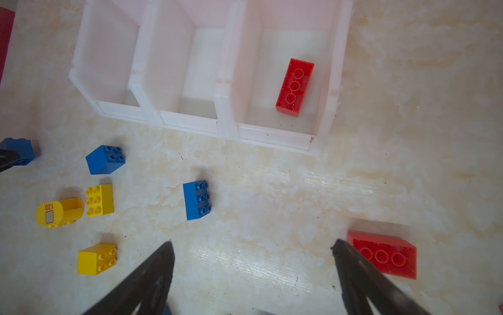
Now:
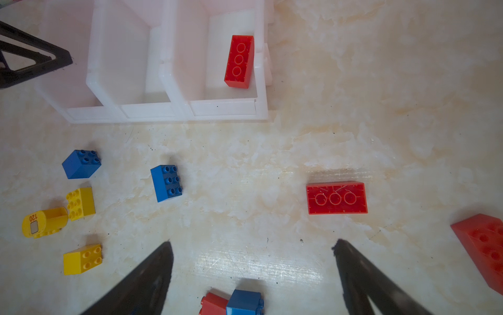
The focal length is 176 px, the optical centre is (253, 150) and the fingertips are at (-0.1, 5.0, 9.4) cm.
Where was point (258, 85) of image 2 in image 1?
[322, 125]
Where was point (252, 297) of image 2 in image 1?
out of view
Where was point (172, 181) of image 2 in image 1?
[203, 199]
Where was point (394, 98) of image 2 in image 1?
[457, 160]
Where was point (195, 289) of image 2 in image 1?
[212, 313]
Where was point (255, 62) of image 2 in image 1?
[328, 103]
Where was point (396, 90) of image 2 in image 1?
[461, 152]
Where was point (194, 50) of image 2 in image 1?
[248, 68]
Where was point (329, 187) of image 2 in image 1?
[376, 243]
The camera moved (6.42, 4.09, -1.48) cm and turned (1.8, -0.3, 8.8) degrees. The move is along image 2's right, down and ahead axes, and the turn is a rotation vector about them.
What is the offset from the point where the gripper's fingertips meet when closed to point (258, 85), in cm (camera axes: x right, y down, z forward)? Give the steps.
In image 1: (322, 125)
Lens distortion: small
With the camera's turn undone = (322, 125) rotated by (-1.8, 0.3, -8.8) degrees = (319, 120)
Disparity in x = 319 − 258 = 61 px
Pixels from centre = 319 − 253 = 66 px
Depth = (focal length × move right − pixels from centre × move ahead) / disparity = (176 × 6.42 − 66 × (-1.48)) / 61 = (1129.92 − (-97.68)) / 61 = 1227.6 / 61 = 20.1 cm
Right of the camera ≈ 0.6 cm
Down from the camera ≈ -7.0 cm
From the fingertips = (right, down, depth) − fingertips = (0.6, -7.0, 20.1) − (-0.1, 5.0, 9.4) = (0.7, -12.0, 10.7) cm
Is that point where the fingertips would close? no
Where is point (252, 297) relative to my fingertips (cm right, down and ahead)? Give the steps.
In image 1: out of view, so can't triangulate
Estimated depth ≈ 23.2 cm
Right of the camera ≈ -0.2 cm
Down from the camera ≈ 18.1 cm
From the fingertips = (right, down, depth) − fingertips = (-0.2, 18.1, 23.2) − (-0.1, 5.0, 9.4) = (-0.1, 13.1, 13.8) cm
Is that point where the fingertips would close? no
